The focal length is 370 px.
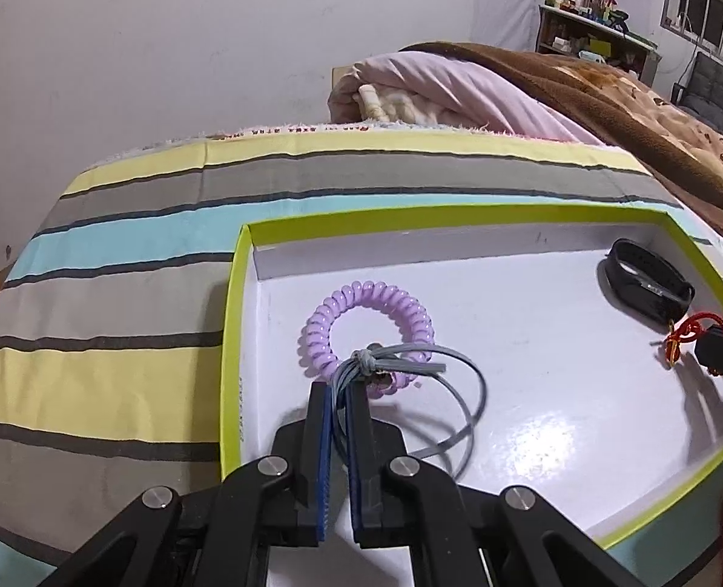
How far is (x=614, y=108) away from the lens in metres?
0.465

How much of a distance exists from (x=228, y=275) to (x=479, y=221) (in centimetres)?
13.0

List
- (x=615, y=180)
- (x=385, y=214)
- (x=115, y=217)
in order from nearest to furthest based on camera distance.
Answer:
(x=385, y=214) < (x=115, y=217) < (x=615, y=180)

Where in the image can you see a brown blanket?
[648,115]

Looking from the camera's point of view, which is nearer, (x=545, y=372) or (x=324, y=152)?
(x=545, y=372)

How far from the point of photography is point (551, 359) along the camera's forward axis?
6.02 inches

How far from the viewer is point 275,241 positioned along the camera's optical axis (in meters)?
0.165

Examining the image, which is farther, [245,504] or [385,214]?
[385,214]

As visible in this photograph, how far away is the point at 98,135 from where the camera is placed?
80.0cm

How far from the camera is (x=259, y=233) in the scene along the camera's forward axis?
161 millimetres

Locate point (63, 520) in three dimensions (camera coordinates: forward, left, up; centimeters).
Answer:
(8.8, 11.3, -8.8)

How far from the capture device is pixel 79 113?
718mm

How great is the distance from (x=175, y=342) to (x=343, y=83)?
58.0 cm

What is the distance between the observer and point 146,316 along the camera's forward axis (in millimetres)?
159

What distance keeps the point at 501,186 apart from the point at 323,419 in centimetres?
21.9

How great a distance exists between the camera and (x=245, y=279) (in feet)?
0.478

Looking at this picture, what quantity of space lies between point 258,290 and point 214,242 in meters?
0.049

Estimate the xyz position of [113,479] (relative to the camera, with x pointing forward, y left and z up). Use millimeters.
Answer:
(105, 93, -71)
